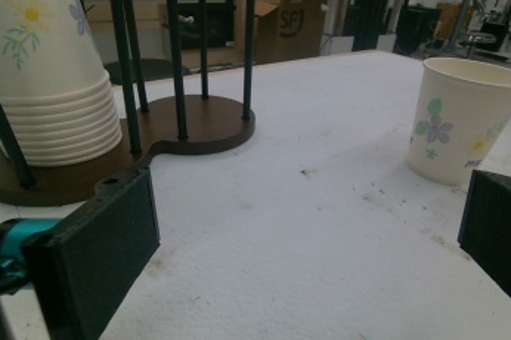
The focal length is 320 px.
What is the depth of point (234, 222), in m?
0.190
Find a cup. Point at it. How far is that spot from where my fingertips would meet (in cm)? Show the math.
Where the fingertips would meet: pixel (306, 198), depth ~ 11.4 cm
Cup: pixel (465, 120), depth ~ 21.6 cm
Ahead = object depth - fingertip depth = 21.6 - 11.4 = 10.2 cm
Right of the fingertips ~ 11.7 cm
Down from the fingertips ~ -4.6 cm
Distance = sqrt(ahead**2 + right**2 + down**2) = sqrt(10.2**2 + 11.7**2 + (-4.6)**2) = 16.2 cm
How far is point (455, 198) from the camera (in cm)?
23.2
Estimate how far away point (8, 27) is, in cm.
16.1
